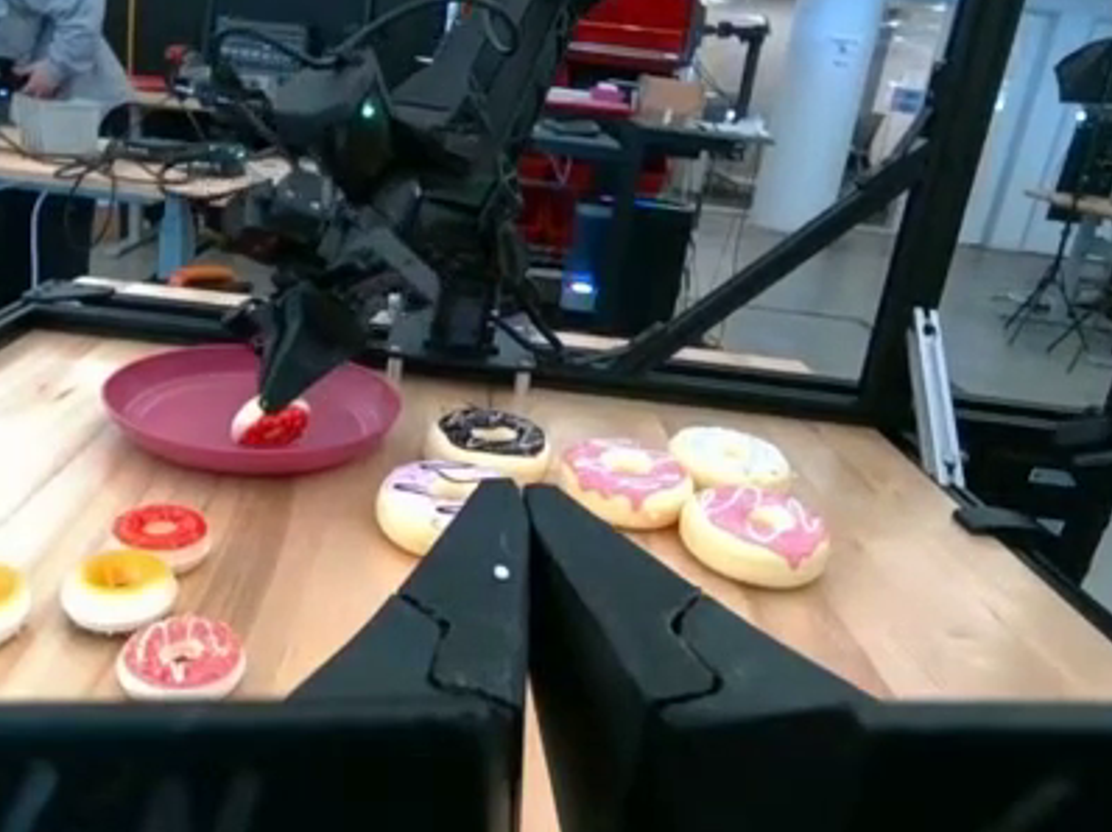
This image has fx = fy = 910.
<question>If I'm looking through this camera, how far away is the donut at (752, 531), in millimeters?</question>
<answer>around 494 millimeters</answer>
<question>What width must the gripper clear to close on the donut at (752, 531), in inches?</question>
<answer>around 3.0 inches</answer>
